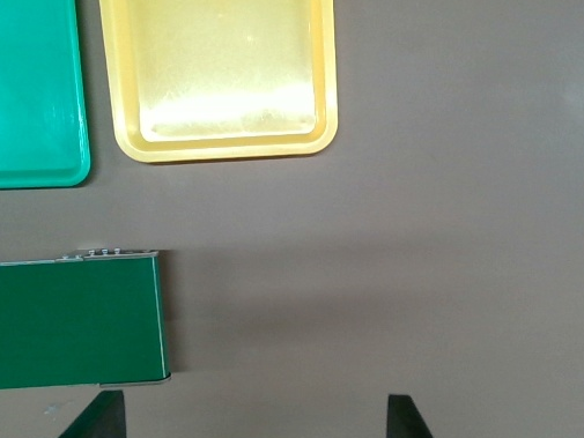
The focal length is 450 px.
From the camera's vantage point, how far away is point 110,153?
55.7cm

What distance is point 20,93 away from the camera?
0.544m

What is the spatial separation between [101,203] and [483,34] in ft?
1.717

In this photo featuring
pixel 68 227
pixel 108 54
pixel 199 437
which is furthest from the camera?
pixel 199 437

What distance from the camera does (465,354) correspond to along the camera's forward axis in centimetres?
60.9

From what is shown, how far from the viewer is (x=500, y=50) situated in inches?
22.37

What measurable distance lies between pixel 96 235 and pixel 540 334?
2.010 feet

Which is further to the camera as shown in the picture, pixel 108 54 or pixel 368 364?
pixel 368 364

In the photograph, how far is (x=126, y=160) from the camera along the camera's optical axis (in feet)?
1.834

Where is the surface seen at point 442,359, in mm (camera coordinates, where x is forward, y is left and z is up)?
(608, -208, -195)

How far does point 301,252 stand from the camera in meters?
0.582

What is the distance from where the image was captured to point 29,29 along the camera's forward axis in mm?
537

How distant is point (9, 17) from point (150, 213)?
27.9cm

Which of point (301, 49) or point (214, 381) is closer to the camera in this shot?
point (301, 49)

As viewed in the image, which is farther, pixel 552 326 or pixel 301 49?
pixel 552 326

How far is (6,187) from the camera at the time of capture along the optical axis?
0.555 meters

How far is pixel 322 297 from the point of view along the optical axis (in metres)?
0.590

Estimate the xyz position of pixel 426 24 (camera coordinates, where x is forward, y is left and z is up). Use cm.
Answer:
(56.0, -16.5, 23.8)

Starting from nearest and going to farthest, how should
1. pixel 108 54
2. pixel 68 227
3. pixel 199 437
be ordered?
pixel 108 54, pixel 68 227, pixel 199 437

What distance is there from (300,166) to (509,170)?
273mm

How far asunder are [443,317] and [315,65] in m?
0.370

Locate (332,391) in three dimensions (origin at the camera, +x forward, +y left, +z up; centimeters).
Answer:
(60.5, -5.6, -23.8)

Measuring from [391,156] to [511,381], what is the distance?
0.362 meters
